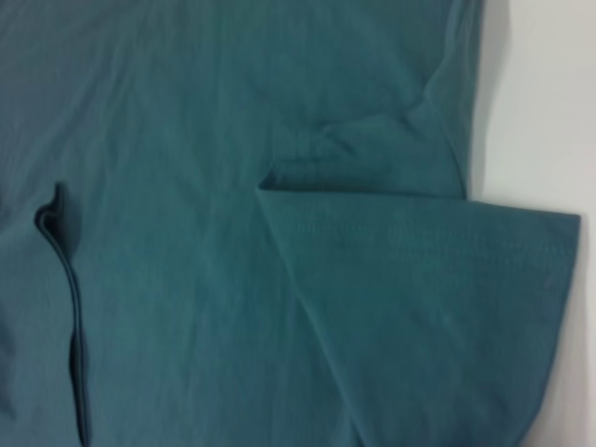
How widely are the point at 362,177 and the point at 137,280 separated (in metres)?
0.138

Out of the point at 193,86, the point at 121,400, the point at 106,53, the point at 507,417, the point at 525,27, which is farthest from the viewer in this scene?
the point at 106,53

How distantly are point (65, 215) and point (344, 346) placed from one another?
223 mm

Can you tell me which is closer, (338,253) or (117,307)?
(338,253)

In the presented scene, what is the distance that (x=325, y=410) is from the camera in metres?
0.227

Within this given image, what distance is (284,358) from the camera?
0.245m

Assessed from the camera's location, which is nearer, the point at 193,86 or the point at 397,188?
the point at 397,188

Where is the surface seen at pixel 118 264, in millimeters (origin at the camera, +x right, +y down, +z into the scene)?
(-101, 23, 325)

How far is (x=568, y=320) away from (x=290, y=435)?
0.113m

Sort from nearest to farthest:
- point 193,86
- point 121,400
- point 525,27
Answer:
point 525,27 → point 121,400 → point 193,86

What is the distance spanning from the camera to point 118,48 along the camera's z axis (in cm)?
40.8

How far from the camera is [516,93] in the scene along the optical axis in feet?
0.765

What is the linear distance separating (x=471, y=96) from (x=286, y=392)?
0.146 meters

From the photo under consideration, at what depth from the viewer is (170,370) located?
0.277m

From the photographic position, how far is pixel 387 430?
8.20 inches

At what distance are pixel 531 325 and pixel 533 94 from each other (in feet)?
0.304

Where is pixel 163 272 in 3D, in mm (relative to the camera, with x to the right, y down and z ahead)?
(-70, 26, 303)

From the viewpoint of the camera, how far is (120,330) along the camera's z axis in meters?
0.305

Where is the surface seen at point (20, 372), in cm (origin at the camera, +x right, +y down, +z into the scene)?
(-15.9, 8.5, 33.4)

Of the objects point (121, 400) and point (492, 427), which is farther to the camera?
point (121, 400)

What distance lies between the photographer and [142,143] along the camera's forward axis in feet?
1.158

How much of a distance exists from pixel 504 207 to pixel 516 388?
2.58 inches

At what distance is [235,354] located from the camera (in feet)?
0.852
